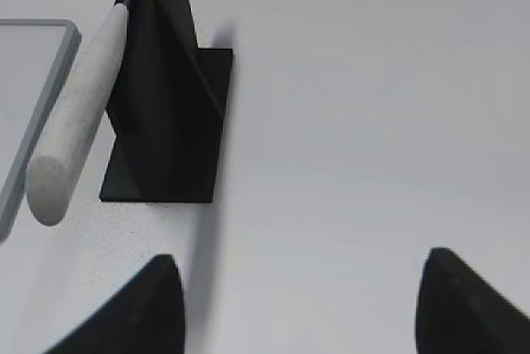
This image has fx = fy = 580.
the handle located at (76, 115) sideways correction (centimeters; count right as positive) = -9.8
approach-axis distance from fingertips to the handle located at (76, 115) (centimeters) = 15.0
